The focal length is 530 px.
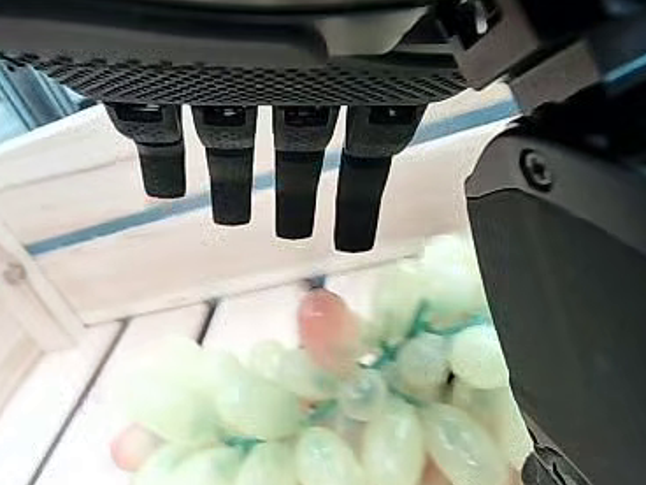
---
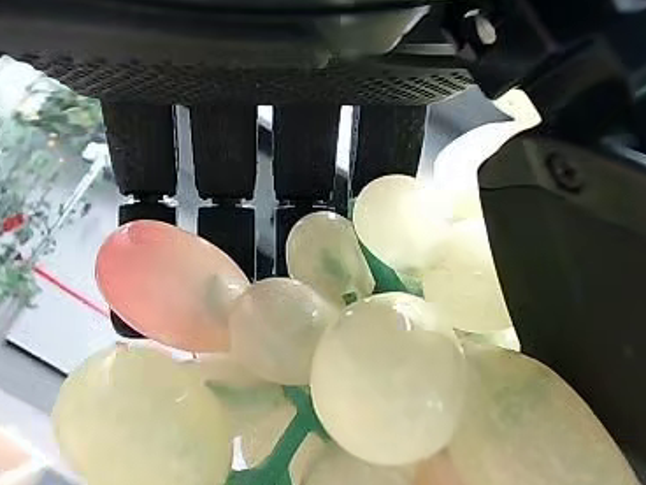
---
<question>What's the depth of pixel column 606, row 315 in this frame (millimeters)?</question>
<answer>around 72 millimetres</answer>
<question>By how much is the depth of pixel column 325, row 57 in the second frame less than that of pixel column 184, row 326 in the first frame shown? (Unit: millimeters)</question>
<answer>246 millimetres</answer>
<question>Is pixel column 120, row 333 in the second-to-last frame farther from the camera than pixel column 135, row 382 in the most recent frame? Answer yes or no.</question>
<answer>yes</answer>
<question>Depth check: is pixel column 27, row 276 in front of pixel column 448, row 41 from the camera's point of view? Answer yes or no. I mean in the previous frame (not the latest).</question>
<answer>no</answer>
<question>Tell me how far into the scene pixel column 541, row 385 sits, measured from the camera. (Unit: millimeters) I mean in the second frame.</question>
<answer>around 77 millimetres</answer>
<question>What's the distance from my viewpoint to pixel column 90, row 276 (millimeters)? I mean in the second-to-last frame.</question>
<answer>around 335 millimetres</answer>
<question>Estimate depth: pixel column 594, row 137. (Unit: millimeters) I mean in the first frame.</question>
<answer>around 63 millimetres</answer>
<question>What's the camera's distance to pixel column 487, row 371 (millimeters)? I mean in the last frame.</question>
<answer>around 78 millimetres</answer>
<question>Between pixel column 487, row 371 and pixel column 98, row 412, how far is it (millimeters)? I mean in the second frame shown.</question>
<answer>around 56 millimetres</answer>
